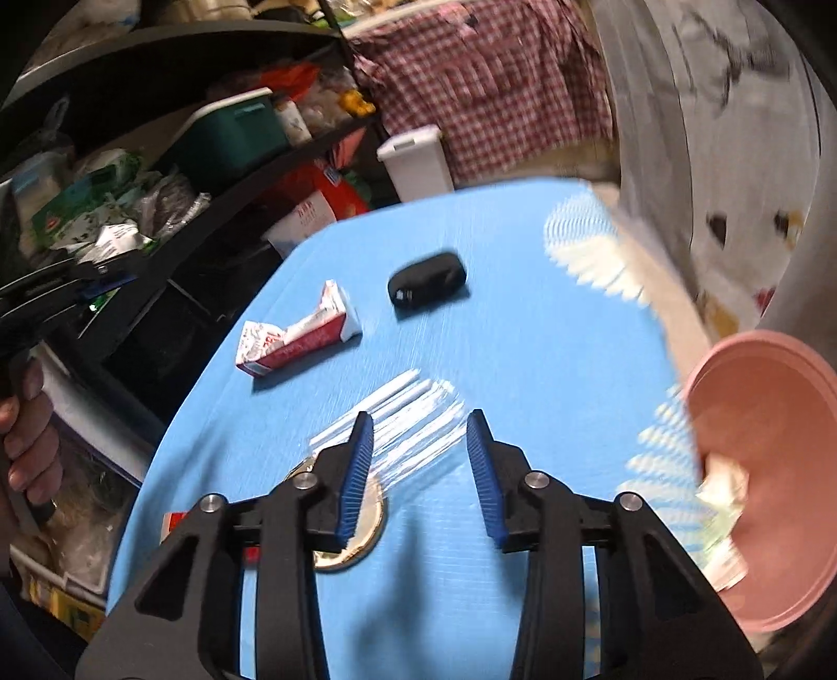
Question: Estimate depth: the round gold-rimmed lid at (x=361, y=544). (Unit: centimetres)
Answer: 14.5cm

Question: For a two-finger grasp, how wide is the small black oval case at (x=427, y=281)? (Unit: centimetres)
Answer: 4.3cm

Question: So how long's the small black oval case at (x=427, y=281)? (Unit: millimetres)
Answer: 66mm

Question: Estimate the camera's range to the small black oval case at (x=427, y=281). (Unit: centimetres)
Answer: 25.7cm

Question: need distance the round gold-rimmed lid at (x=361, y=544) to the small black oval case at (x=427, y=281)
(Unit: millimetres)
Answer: 197mm

